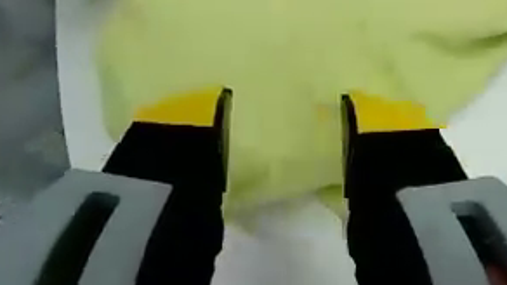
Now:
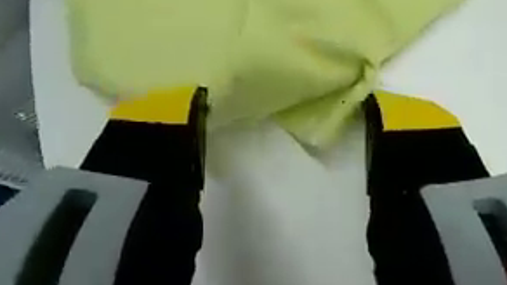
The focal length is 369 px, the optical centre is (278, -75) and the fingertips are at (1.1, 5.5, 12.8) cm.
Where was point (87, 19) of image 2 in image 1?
[120, 73]
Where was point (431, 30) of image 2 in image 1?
[458, 116]
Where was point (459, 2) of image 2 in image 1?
[485, 92]
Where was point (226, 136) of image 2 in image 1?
[265, 206]
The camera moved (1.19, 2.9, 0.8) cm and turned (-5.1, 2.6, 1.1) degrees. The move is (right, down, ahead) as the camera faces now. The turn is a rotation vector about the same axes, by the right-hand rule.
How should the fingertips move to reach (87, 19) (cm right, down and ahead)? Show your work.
Match in image 1: (120, 73)
Lens distortion: too large to triangulate
Depth ≈ 22.3 cm
Right of the camera ≈ -13.1 cm
Down from the camera ≈ 6.5 cm
From the fingertips = (right, down, depth) - fingertips = (-13.1, 6.5, 22.3) - (1.1, 5.5, 12.8) = (-14.2, 1.0, 9.5) cm
Between the fingers? no
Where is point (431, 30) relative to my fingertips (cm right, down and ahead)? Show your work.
Match in image 1: (458, 116)
Lens distortion: too large to triangulate
Depth ≈ 13.4 cm
Right of the camera ≈ 6.1 cm
Down from the camera ≈ 4.2 cm
From the fingertips = (right, down, depth) - fingertips = (6.1, 4.2, 13.4) - (1.1, 5.5, 12.8) = (5.0, -1.3, 0.6) cm
Between the fingers? maybe
